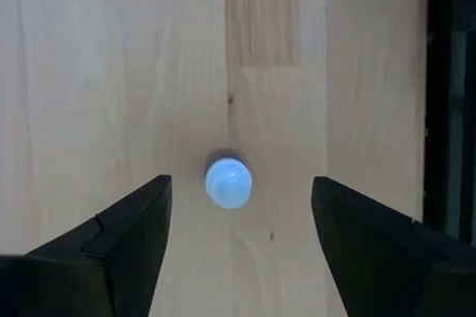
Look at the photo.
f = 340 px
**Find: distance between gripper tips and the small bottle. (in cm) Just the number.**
1.5

